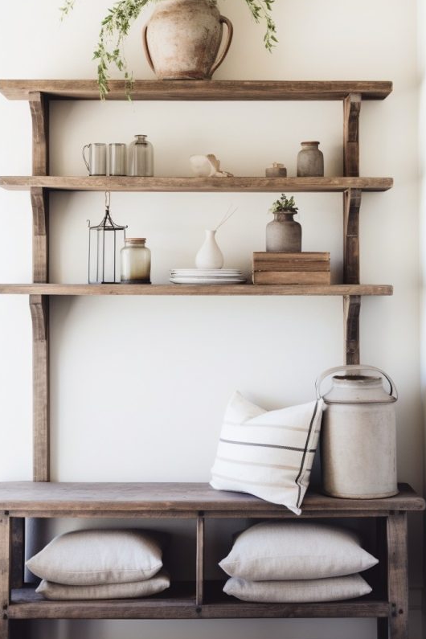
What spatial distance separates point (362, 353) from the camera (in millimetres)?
2881

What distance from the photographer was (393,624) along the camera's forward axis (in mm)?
2590

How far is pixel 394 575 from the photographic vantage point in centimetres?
260

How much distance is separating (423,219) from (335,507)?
110 centimetres

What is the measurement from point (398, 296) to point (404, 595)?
106cm

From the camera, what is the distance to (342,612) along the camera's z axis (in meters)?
2.56

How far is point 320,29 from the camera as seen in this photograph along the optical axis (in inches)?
112

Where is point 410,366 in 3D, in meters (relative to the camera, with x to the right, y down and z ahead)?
(0.75, 0.18, 2.88)

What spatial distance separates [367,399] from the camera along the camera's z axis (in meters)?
2.62

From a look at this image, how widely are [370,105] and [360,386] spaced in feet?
3.49

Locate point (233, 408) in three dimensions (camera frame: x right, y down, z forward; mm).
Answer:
(74, 321, 2737)

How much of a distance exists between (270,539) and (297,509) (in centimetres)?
15

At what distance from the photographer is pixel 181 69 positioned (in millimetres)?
2641

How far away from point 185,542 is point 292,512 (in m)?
0.53

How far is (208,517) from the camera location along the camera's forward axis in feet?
8.52

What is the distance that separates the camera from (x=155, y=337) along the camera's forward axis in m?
2.87

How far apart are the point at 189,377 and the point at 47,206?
2.76 ft

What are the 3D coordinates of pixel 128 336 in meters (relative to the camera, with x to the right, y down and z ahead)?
(-0.32, 0.06, 2.86)
